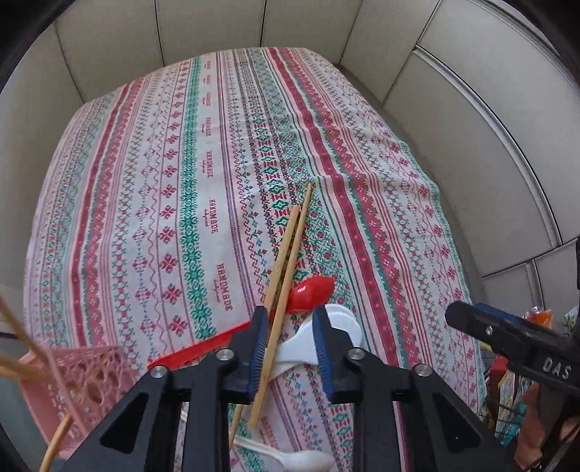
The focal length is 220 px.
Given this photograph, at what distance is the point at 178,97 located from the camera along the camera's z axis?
258mm

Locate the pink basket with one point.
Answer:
[86, 378]

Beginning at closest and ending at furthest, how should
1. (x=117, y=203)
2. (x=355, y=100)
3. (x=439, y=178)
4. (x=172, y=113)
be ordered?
(x=117, y=203) → (x=172, y=113) → (x=355, y=100) → (x=439, y=178)

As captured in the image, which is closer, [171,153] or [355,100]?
[171,153]

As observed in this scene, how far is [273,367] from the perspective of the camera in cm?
17.3

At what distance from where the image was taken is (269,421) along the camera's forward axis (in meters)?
0.159

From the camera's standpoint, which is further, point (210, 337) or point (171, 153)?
point (171, 153)

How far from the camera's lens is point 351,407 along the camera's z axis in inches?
6.79

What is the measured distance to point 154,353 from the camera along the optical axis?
0.524 feet

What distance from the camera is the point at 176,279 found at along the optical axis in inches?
7.19

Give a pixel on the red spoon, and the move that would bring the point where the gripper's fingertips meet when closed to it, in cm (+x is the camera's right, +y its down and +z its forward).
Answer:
(310, 290), offset (1.7, -0.4, 6.2)

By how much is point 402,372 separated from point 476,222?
69.7 centimetres

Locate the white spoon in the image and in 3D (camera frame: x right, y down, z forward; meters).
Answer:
(300,348), at (0.008, 0.079, 0.178)

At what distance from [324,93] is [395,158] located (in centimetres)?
16.1

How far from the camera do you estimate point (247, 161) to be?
0.237 meters

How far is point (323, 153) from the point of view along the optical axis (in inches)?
9.98

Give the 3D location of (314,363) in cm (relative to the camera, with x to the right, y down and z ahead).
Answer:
(2.0, 9.2, 17.5)

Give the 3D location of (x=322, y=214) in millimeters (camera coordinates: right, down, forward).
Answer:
(31, -41, 224)

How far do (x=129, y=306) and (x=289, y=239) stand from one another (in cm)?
16.8

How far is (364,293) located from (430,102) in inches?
27.93
